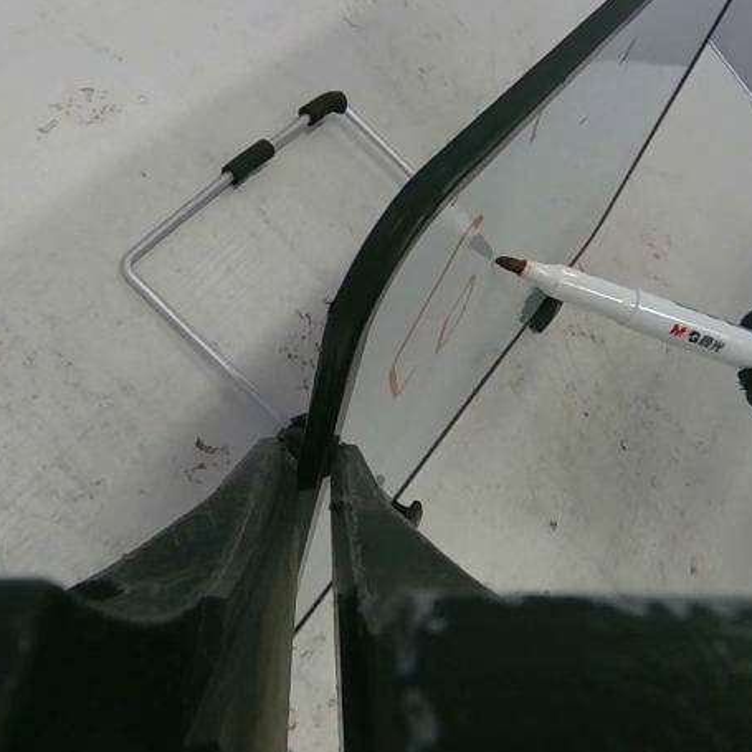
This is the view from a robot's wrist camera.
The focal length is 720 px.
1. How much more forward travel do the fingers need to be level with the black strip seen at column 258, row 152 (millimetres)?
214 millimetres.
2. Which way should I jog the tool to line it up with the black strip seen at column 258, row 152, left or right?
Left.
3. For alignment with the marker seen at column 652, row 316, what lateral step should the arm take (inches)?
Right: 3.3 inches.
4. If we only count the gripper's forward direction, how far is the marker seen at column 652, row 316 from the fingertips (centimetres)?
4.2 centimetres.
